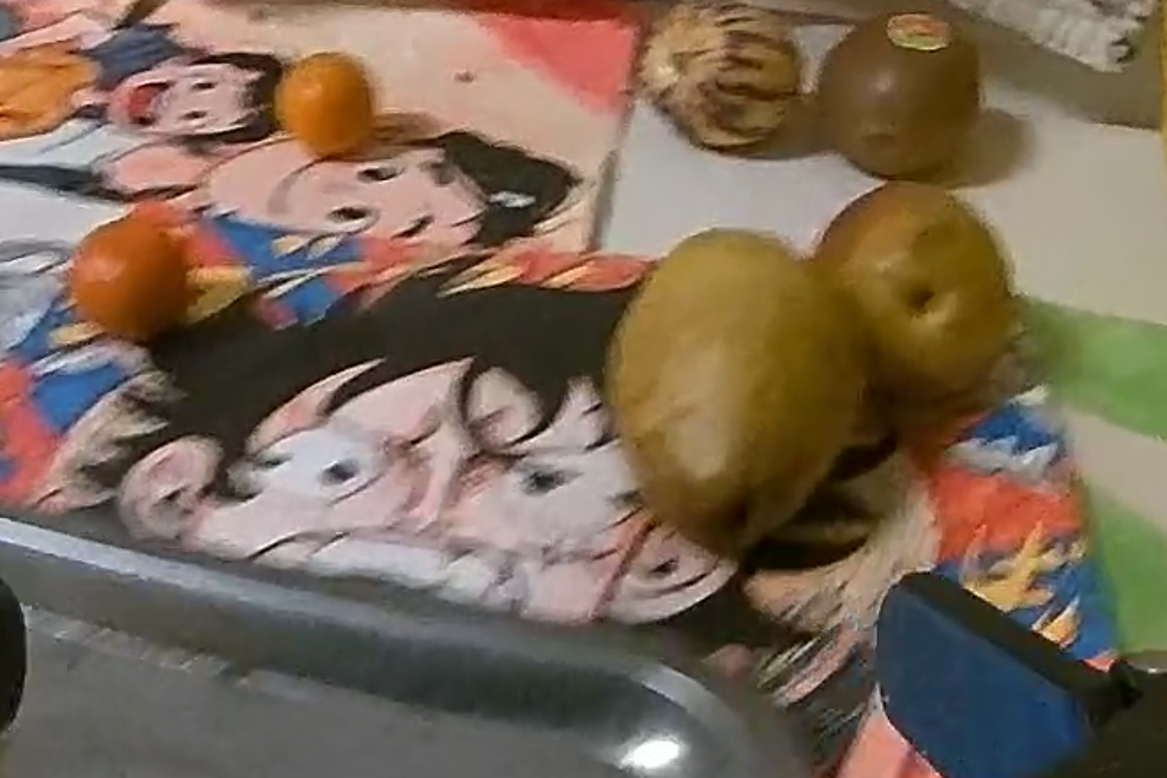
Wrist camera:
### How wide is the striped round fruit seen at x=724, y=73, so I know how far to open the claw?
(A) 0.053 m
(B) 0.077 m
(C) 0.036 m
A

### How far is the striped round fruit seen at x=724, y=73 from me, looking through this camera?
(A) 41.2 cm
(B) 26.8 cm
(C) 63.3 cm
A

